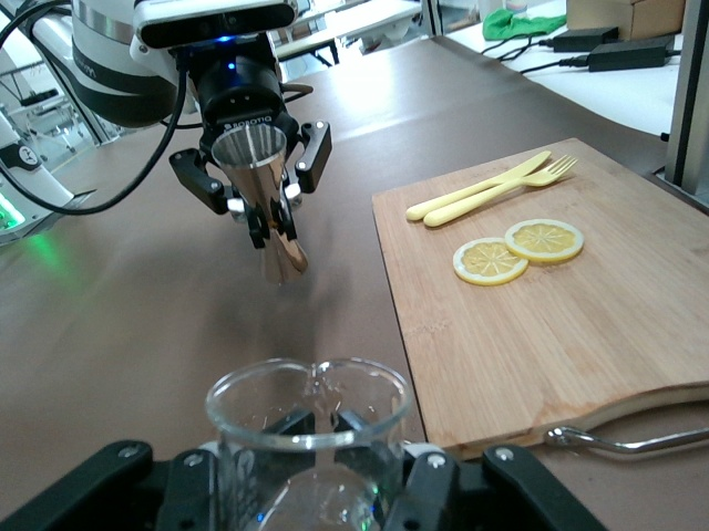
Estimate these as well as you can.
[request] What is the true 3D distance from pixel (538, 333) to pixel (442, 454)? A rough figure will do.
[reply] Around 7 inches
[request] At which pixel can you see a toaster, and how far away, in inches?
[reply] No toaster visible
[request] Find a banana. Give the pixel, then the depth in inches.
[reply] Not in this picture
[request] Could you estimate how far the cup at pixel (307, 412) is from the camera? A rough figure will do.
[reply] Around 6 inches
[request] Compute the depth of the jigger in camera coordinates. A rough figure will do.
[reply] Around 10 inches
